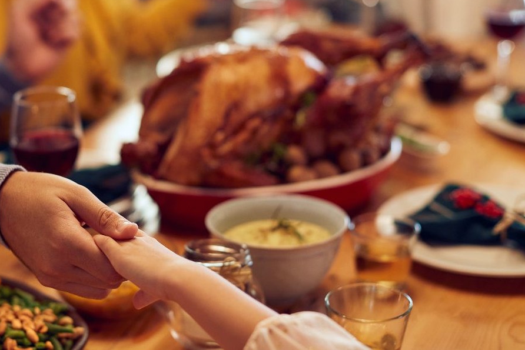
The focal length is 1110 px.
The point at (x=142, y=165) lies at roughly 135.1cm from the camera.
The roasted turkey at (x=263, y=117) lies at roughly 136.9cm from the camera.
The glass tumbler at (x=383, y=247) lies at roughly 118.7cm from the camera.
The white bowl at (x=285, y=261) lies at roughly 113.7cm from the camera.
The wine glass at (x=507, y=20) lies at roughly 172.5cm from the camera.
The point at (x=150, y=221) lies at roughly 137.4cm from the camera.
